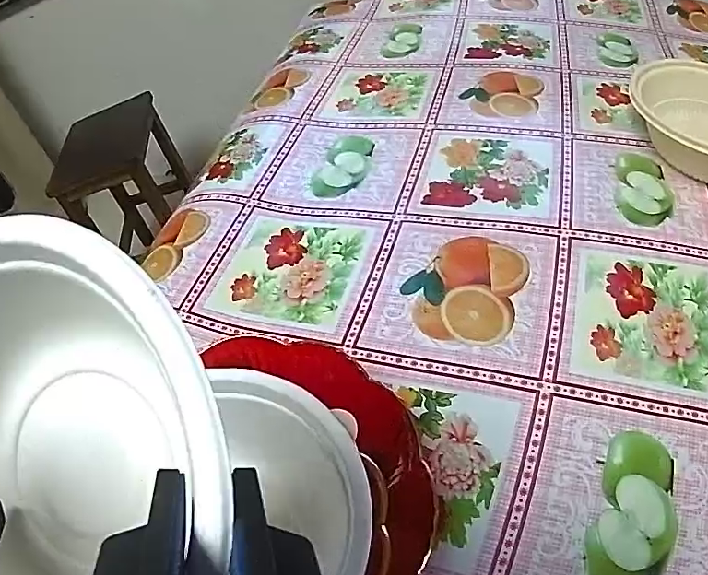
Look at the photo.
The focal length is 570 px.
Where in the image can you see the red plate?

(x=402, y=466)

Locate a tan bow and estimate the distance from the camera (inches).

Not in this picture

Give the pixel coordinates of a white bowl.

(x=300, y=466)

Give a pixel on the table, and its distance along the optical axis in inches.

(x=577, y=310), 13 in

